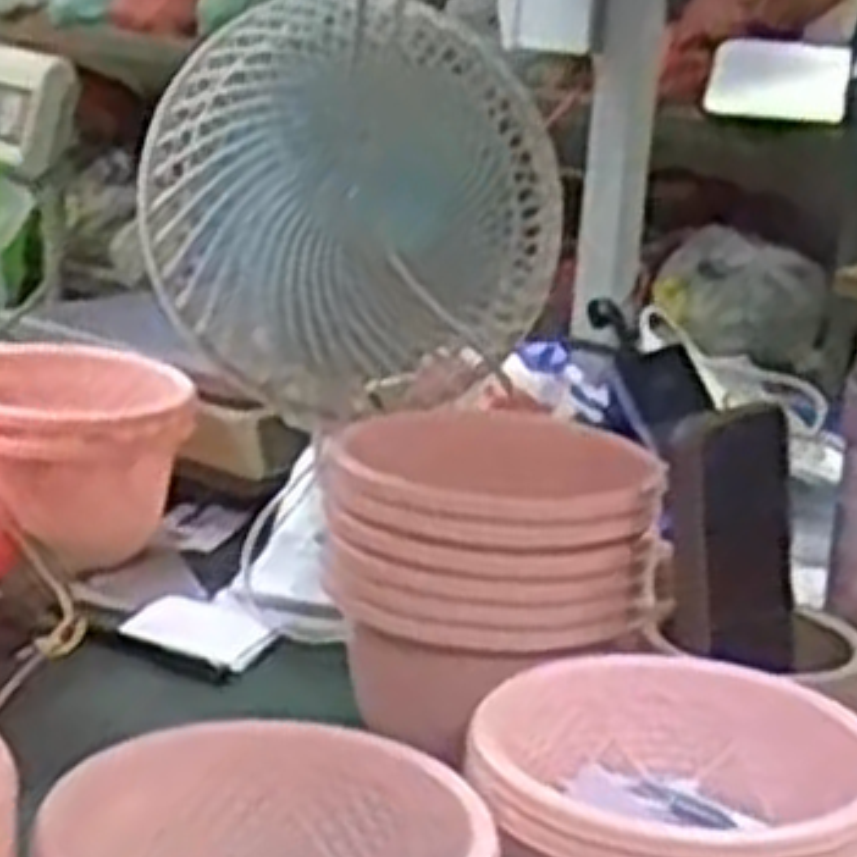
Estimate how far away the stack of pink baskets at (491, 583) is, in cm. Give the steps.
Edge pixels: (458, 404), (458, 765)
Actual span ≈ 16.8 cm
Apparent span = 765 − 404 = 361 px
Focal length ≈ 1810 px
Depth = focal length × actual span ÷ apparent span = 1810 × 16.8 ÷ 361 = 84.2 cm
